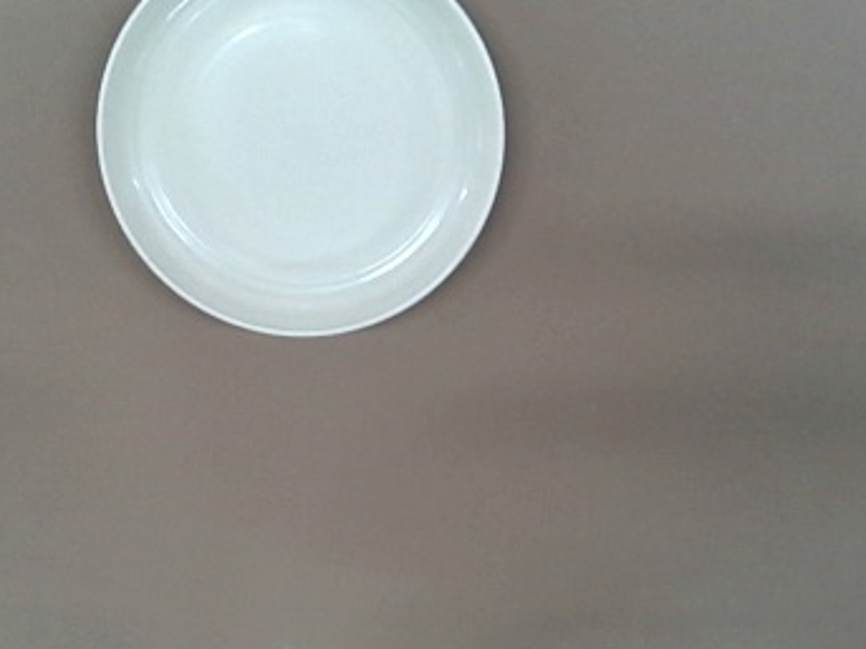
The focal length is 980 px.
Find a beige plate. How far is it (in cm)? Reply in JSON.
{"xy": [299, 132], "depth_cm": 49.5}
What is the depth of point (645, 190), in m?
0.51
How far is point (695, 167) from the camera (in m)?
0.51
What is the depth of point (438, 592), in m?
0.59
